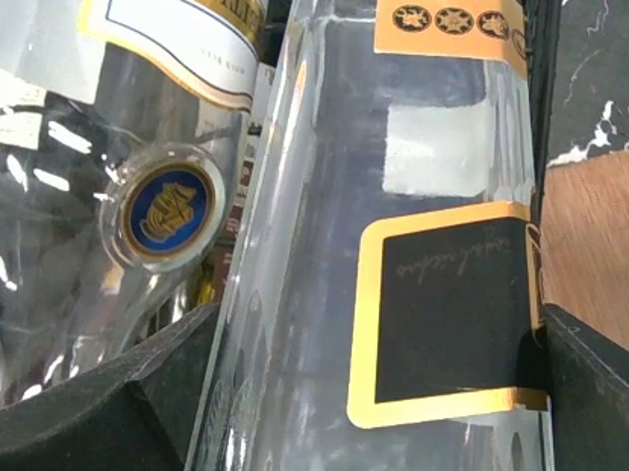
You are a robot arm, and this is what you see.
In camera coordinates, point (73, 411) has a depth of 9 centimetres.
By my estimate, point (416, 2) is 16 centimetres from the camera.
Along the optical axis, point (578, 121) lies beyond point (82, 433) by 26 centimetres.
